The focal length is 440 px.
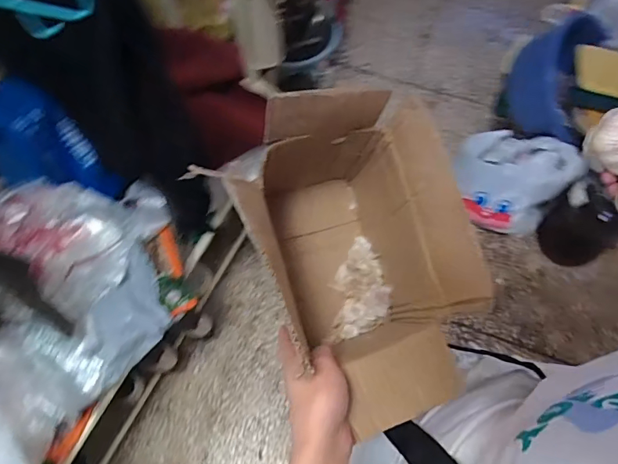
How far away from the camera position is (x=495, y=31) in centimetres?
225.8

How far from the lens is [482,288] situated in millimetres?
357

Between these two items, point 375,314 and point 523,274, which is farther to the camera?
point 523,274

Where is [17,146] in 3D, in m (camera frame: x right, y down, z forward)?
(-0.669, -0.196, 1.007)

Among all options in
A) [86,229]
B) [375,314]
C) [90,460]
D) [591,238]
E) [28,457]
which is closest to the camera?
[375,314]

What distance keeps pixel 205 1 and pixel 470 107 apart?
123.3 centimetres

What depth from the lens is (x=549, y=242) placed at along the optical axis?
56.59 inches

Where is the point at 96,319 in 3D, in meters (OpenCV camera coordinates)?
(-0.446, 0.184, 0.924)

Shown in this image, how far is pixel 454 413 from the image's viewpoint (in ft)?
1.312

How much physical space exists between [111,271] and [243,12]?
62.9 centimetres

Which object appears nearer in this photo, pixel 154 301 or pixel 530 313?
pixel 154 301

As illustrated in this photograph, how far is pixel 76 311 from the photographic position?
0.894 meters

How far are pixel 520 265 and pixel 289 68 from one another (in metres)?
1.139

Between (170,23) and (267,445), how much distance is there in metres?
1.196

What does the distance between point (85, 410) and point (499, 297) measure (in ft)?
4.032

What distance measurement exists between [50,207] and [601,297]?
1.667m

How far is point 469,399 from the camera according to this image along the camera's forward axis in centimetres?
40.9

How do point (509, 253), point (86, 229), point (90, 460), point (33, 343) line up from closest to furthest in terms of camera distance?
point (33, 343) < point (86, 229) < point (90, 460) < point (509, 253)

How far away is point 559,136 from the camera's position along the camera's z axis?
141.8 centimetres

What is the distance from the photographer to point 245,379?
1312mm

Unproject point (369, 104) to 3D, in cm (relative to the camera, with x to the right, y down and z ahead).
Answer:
(5.5, -11.7, 40.3)

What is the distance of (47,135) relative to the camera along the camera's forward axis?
1.034 meters

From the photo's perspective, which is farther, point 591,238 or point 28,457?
point 591,238
